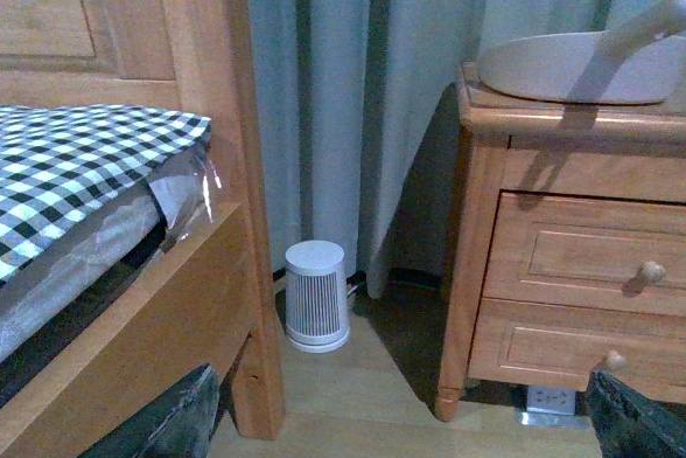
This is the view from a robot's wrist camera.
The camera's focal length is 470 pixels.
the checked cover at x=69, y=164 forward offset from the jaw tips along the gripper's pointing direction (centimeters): 23
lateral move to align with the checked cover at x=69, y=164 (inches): 8 to the left
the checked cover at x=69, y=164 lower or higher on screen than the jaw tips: higher
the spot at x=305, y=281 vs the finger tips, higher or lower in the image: higher
